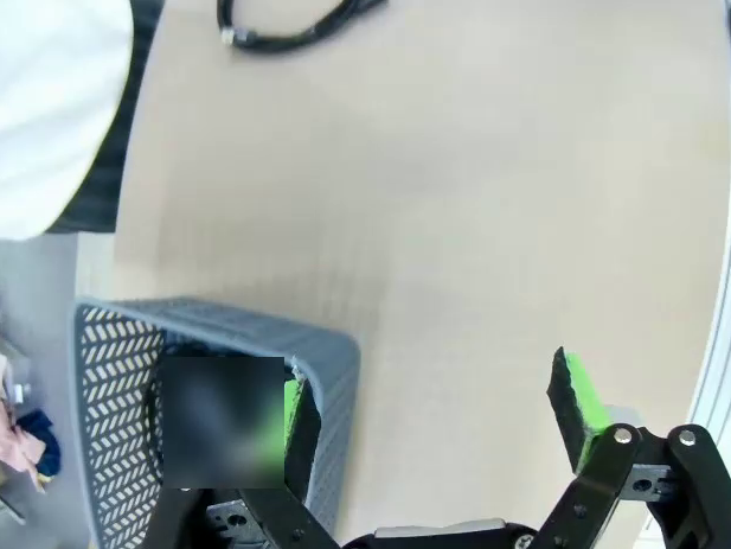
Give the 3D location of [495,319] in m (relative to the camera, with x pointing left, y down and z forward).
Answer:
(-0.104, 0.036, 0.332)

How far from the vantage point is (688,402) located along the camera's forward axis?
0.292 m

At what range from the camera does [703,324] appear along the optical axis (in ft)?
0.943

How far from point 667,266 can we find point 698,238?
0.040 meters

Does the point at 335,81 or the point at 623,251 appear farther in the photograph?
the point at 335,81

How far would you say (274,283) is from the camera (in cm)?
37.6

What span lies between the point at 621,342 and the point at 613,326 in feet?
0.051

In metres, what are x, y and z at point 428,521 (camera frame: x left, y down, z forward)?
(-0.058, 0.229, 0.353)

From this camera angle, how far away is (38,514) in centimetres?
188.4

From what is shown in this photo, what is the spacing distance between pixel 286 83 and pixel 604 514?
0.389 m

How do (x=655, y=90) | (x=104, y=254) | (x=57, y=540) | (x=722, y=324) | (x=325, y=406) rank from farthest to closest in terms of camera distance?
(x=57, y=540) > (x=104, y=254) > (x=722, y=324) > (x=655, y=90) > (x=325, y=406)

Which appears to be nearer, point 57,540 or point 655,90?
point 655,90

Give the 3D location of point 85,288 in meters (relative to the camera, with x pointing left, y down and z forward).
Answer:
(1.200, 0.057, 1.577)

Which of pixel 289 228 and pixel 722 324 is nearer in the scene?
pixel 289 228

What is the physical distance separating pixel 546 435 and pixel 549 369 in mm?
60

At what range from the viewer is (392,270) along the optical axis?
1.148 feet

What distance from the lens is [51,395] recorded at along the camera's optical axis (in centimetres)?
171.0

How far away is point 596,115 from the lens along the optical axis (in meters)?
0.302

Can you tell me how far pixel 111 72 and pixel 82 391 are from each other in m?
0.318

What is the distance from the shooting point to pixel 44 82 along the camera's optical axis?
30.1 cm

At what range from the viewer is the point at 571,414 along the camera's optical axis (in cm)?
10.9

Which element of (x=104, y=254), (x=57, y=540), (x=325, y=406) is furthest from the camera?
(x=57, y=540)

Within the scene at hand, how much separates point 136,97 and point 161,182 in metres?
0.117
